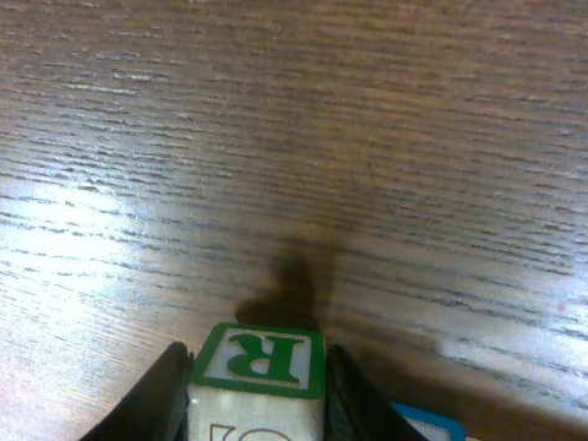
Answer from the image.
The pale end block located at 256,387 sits 17 mm from the gripper's fingertips.
